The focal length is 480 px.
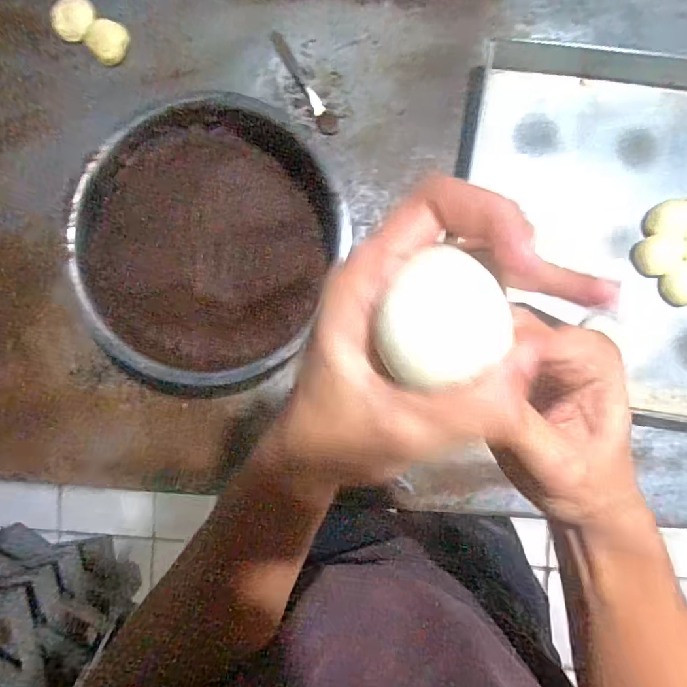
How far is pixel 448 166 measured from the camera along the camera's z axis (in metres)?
0.687

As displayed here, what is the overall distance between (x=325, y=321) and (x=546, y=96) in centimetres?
68.5

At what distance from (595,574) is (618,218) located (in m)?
0.626

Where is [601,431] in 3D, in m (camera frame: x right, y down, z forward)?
(0.116, 0.040, 0.213)

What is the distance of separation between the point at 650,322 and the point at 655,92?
321 millimetres

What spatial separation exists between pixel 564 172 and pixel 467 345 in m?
0.684

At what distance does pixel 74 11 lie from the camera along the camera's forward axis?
693 mm

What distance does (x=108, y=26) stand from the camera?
2.261 ft

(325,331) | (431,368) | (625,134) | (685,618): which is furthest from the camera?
(625,134)

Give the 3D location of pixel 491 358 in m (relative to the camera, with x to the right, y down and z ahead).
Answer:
(0.050, 0.005, 0.159)

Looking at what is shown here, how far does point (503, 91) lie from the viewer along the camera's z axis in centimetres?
68.7

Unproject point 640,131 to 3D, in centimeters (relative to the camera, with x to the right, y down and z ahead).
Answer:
(42.4, -30.2, 67.6)

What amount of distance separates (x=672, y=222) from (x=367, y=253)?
65.1cm

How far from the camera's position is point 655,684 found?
0.261 metres

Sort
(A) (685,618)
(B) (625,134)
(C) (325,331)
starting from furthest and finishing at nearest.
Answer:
1. (B) (625,134)
2. (A) (685,618)
3. (C) (325,331)

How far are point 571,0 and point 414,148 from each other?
30.9 cm

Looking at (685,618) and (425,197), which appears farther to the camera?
(685,618)

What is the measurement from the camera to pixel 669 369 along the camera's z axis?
680mm

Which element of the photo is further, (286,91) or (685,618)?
(286,91)

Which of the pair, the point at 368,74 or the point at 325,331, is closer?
the point at 325,331

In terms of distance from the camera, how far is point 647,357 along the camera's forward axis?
2.307ft

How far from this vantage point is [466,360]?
0.159 m

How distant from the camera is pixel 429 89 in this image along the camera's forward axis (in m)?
0.704
